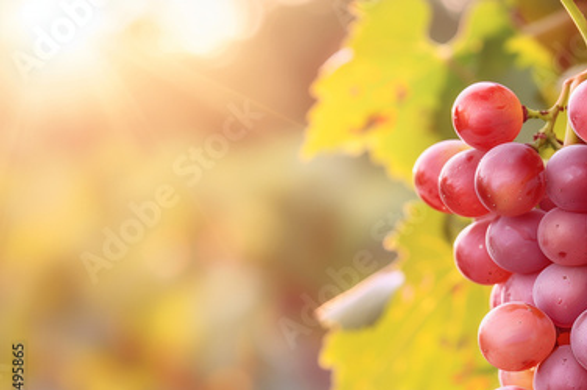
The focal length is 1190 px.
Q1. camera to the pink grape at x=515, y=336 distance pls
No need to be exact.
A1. 11 inches.

